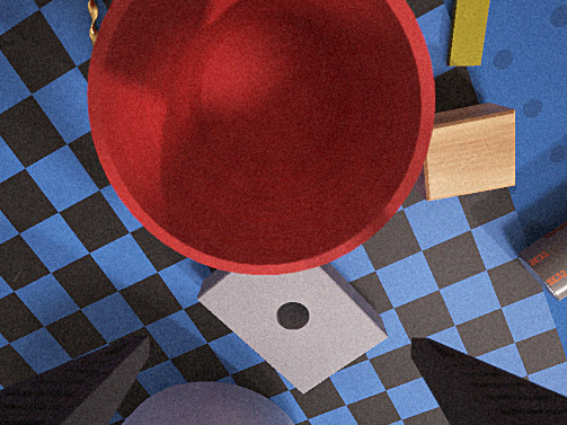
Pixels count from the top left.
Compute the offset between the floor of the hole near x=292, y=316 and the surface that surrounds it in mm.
Approx. 12 millimetres.
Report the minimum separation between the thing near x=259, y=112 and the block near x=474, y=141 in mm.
Approx. 15 millimetres.
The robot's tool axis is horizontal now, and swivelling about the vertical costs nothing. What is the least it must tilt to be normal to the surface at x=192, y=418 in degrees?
Approx. 11 degrees.
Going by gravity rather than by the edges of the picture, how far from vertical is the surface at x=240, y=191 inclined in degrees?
Approx. 16 degrees.
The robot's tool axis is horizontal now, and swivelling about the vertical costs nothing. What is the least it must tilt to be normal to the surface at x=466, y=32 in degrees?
Approx. 90 degrees.
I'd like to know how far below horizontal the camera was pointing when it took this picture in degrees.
Approx. 69 degrees.
